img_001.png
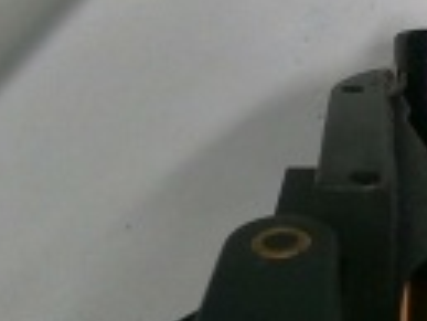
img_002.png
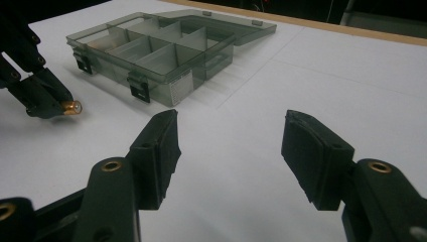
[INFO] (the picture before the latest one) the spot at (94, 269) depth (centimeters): 11.1
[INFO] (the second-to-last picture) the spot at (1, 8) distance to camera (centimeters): 11.1
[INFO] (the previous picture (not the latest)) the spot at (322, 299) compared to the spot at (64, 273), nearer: spot at (322, 299)
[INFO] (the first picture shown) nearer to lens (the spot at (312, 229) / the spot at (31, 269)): spot at (312, 229)
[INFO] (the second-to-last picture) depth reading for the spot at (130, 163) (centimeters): 11.0
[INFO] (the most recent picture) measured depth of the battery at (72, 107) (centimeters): 21.1
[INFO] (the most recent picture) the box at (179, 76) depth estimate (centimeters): 22.3
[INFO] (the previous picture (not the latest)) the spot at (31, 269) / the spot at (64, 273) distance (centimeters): 0.5
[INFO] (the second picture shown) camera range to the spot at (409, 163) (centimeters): 17.8
